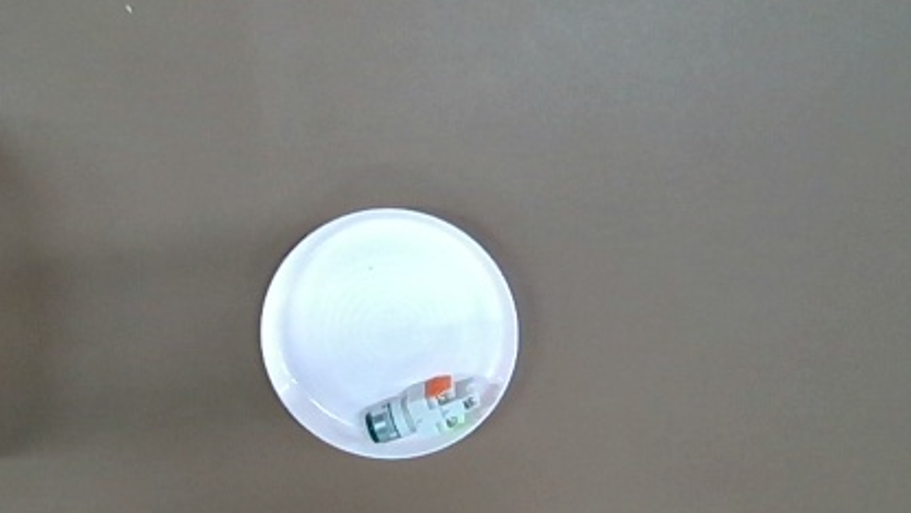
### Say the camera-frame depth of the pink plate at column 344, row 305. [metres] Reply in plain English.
The camera is separated from the pink plate at column 344, row 305 by 0.619 m.

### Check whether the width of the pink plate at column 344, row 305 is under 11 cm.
no

